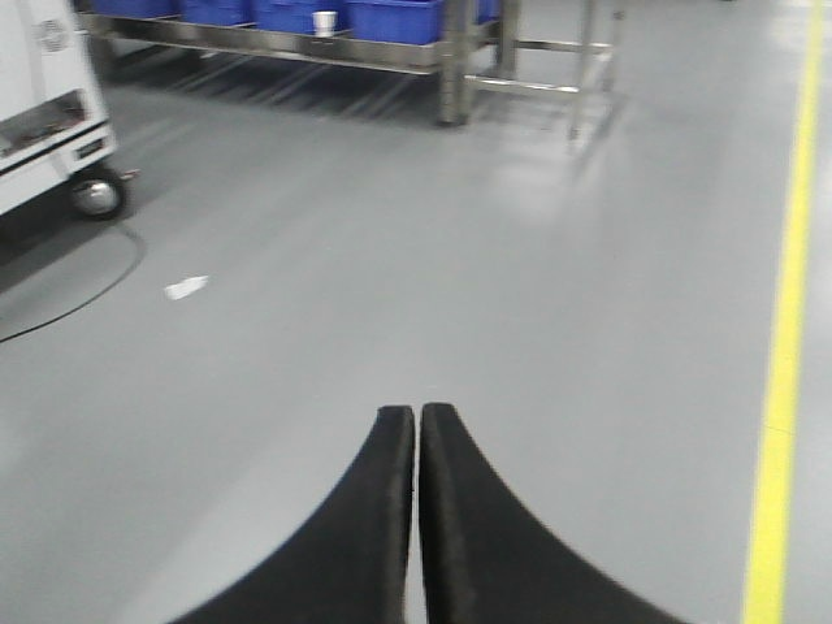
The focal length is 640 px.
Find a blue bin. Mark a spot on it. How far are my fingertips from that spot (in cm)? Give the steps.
Where the fingertips would meet: pixel (415, 451), depth ≈ 12.0 cm
Blue bin: pixel (380, 20), depth ≈ 250.7 cm
Ahead = object depth - fingertip depth = 250.7 - 12.0 = 238.7 cm
Right of the fingertips ≈ -13.7 cm
Down from the fingertips ≈ -108.9 cm
Total distance = √(ahead² + right² + down²) = √(238.7² + (-13.7)² + (-108.9)²) = 262.7 cm
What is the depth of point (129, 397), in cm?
153.9
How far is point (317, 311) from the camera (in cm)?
176.8
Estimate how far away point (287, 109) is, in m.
2.972
